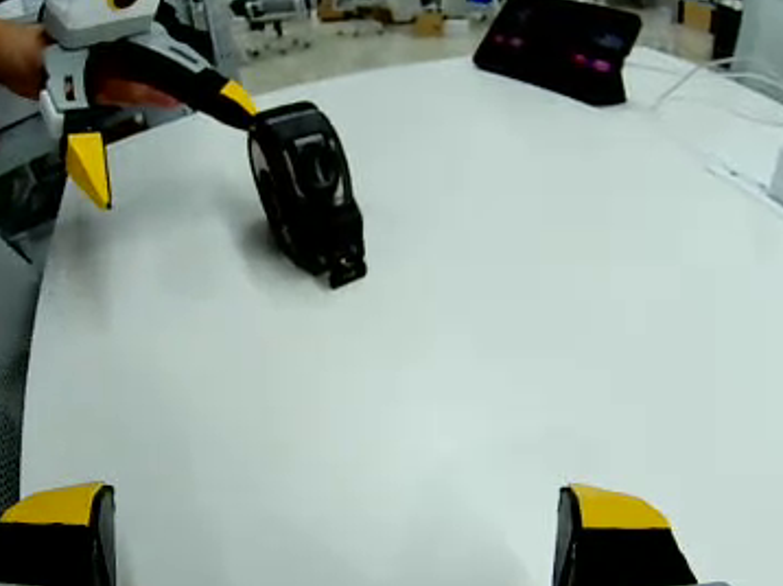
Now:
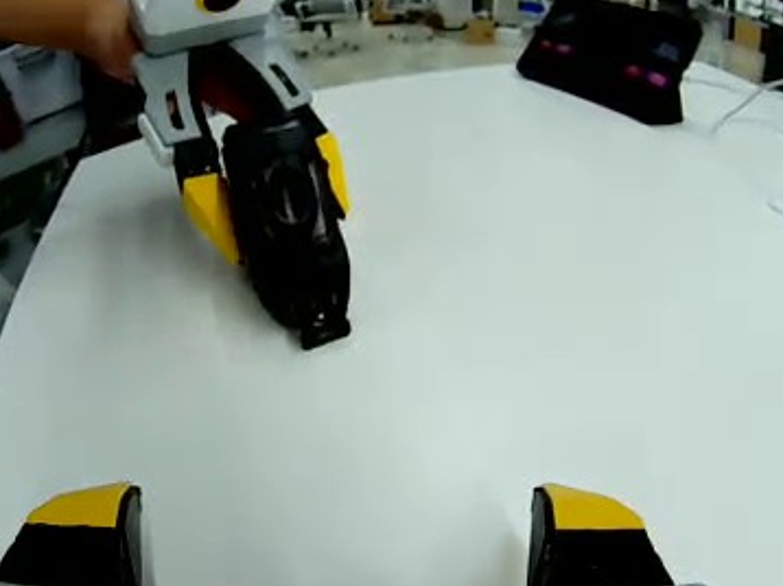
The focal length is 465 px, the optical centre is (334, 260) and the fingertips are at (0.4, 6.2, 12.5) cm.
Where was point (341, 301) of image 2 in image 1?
[358, 250]
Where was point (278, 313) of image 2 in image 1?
[305, 265]
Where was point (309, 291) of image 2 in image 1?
[332, 243]
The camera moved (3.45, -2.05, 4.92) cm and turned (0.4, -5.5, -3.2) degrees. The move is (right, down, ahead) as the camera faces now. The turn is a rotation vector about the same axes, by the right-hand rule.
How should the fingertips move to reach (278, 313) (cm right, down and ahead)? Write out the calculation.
Same point in image 1: (305, 265)
Lens distortion: small
Corrected for the turn = (305, 265) rotated by (-0.4, 5.5, 3.2) degrees = (349, 268)
Parallax in x = 349 - 278 = 71 px
Pixels from centre = 349 - 334 = 15 px
Depth = (focal length × move right - pixels from centre × move ahead) / parallax = (465 × 3.45 - 15 × 4.92) / 71 = (1604.25 - 73.8) / 71 = 1530.45 / 71 = 21.6 cm
Right of the camera = (x - centre x) × depth / focal length = (278 - 334) × 21.6 / 465 = -2.6 cm
Down from the camera = (y - centre y) × depth / focal length = (313 - 260) × 21.6 / 465 = 2.5 cm
From the fingertips = (right, down, depth) - fingertips = (-2.6, 2.5, 21.6) - (0.4, 6.2, 12.5) = (-3.0, -3.7, 9.1) cm
Between the fingers? no
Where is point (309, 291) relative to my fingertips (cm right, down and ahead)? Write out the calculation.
Same point in image 1: (332, 243)
Lens distortion: small
Corrected for the turn = (332, 243) rotated by (-0.4, 5.5, 3.2) degrees = (378, 247)
Parallax in x = 378 - 309 = 69 px
Pixels from centre = 378 - 334 = 44 px
Depth = (focal length × move right - pixels from centre × move ahead) / parallax = (465 × 3.45 - 44 × 4.92) / 69 = (1604.25 - 216.48) / 69 = 1387.77 / 69 = 20.1 cm
Right of the camera = (x - centre x) × depth / focal length = (309 - 334) × 20.1 / 465 = -1.1 cm
Down from the camera = (y - centre y) × depth / focal length = (291 - 260) × 20.1 / 465 = 1.3 cm
From the fingertips = (right, down, depth) - fingertips = (-1.1, 1.3, 20.1) - (0.4, 6.2, 12.5) = (-1.5, -4.9, 7.6) cm
Between the fingers? no
